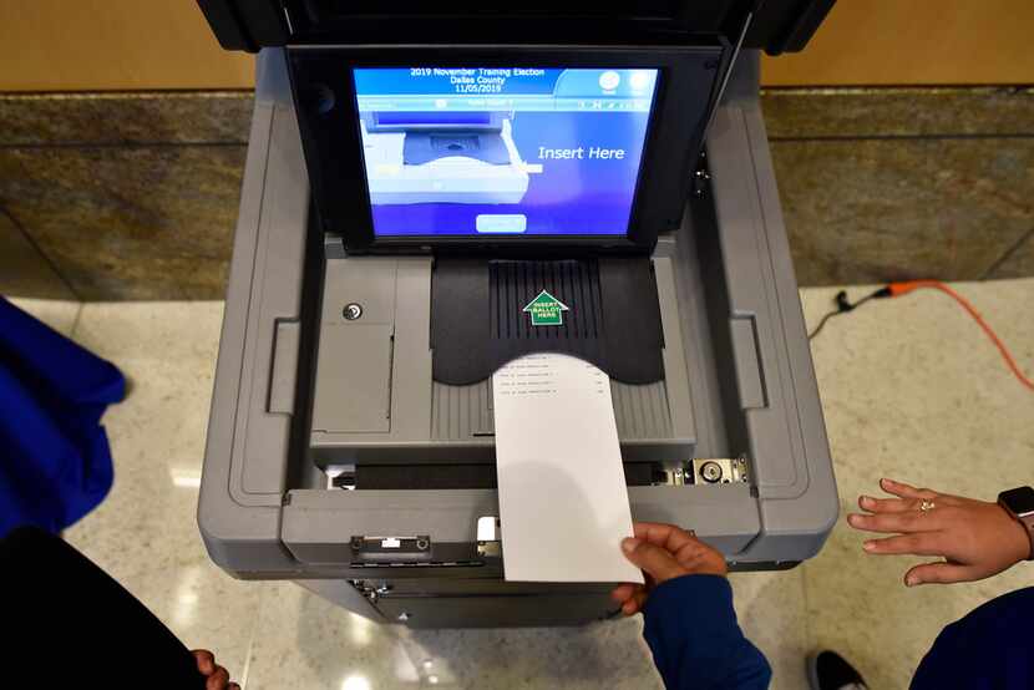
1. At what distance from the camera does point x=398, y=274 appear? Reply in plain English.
Seen from the camera, point x=398, y=274 lies at a depth of 46.3 in.
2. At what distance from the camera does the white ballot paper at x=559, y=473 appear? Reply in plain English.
Seen from the camera, the white ballot paper at x=559, y=473 lies at a depth of 42.3 in.
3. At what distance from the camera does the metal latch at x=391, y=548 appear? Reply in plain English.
Seen from the camera, the metal latch at x=391, y=548 lies at a depth of 41.4 in.
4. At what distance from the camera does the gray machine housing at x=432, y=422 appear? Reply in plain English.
Seen from the camera, the gray machine housing at x=432, y=422 lies at a depth of 43.7 in.
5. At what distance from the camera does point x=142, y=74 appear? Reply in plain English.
Seen from the camera, point x=142, y=74 lies at a depth of 55.5 in.
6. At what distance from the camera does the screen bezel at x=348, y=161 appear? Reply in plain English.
Seen from the camera, the screen bezel at x=348, y=161 lies at a depth of 42.0 in.
